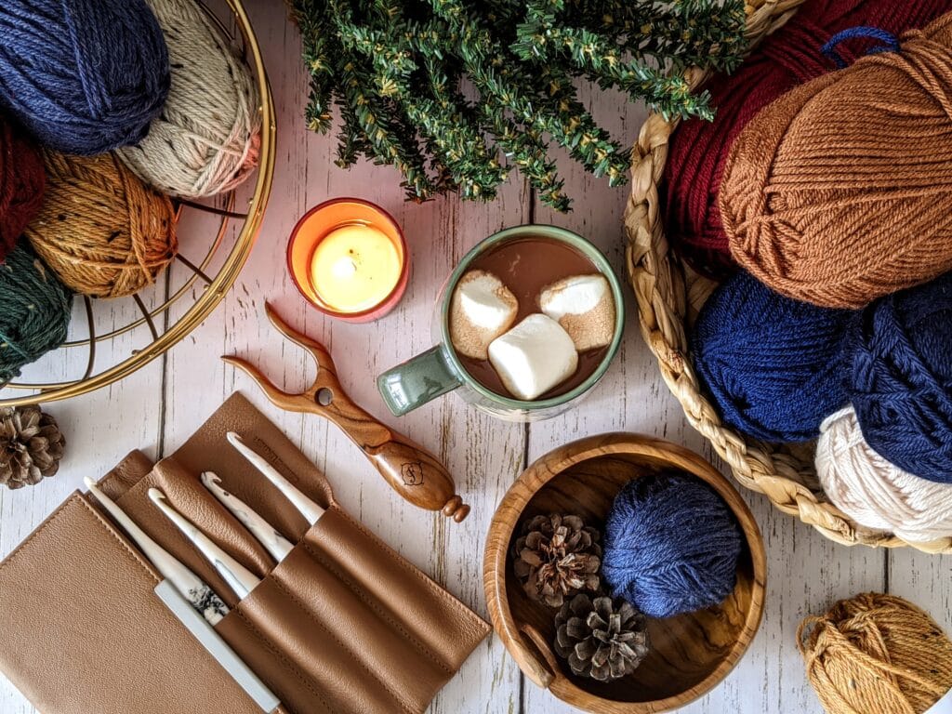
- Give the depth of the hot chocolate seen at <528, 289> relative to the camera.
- 0.59 m
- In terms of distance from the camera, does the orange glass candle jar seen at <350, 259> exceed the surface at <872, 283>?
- Yep
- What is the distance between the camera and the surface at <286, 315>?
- 0.65 m
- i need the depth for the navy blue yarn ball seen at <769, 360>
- 0.55 m
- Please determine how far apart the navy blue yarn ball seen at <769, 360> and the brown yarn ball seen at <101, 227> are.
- 0.32 m
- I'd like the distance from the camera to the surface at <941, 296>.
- 0.52 m
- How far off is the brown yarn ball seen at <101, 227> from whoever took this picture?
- 0.55 m
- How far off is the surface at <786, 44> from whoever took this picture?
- 0.56 m
